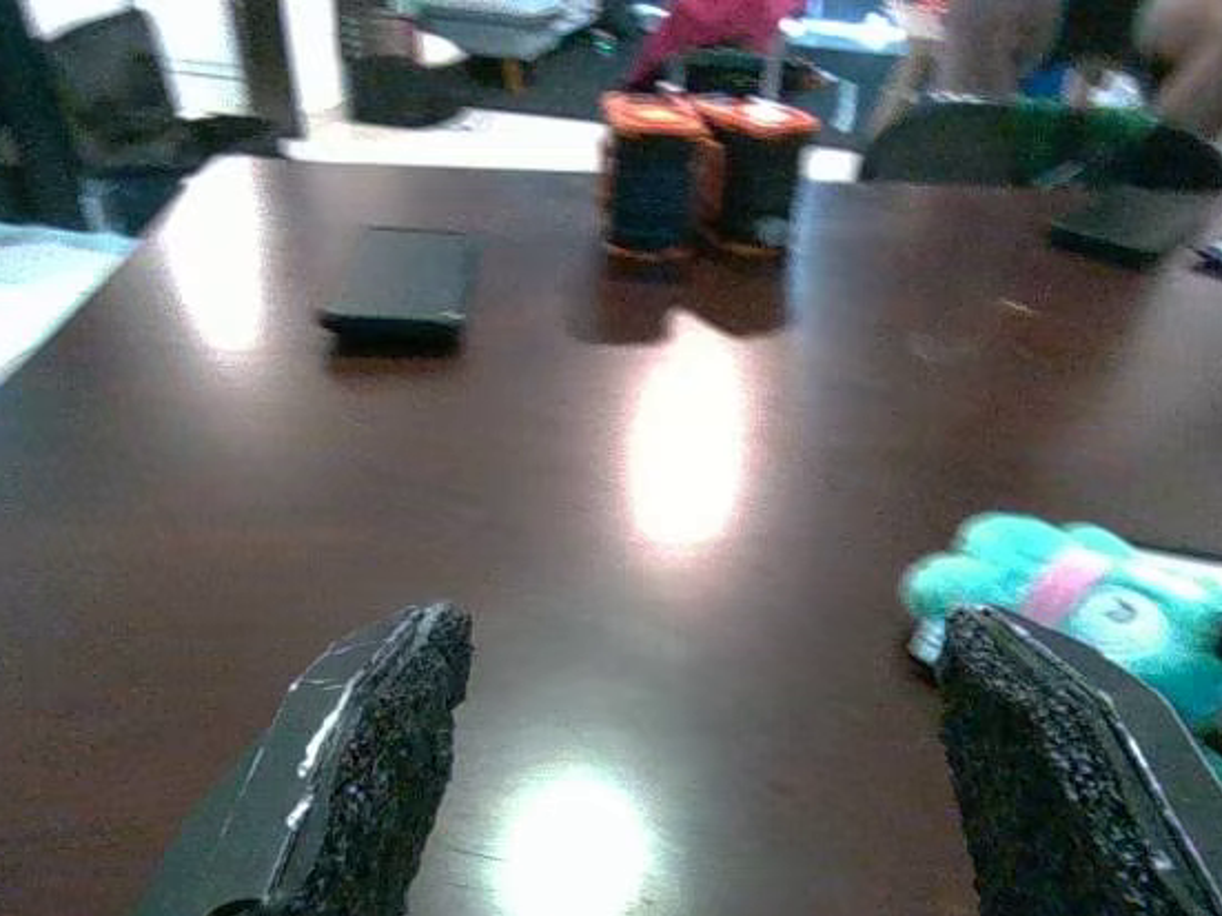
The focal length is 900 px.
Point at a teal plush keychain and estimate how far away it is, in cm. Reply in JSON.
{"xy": [1074, 577], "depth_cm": 26.1}
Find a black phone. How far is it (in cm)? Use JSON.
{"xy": [404, 293], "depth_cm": 47.4}
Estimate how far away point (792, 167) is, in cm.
58.0
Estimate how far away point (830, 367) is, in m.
0.465
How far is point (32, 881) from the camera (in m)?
0.213
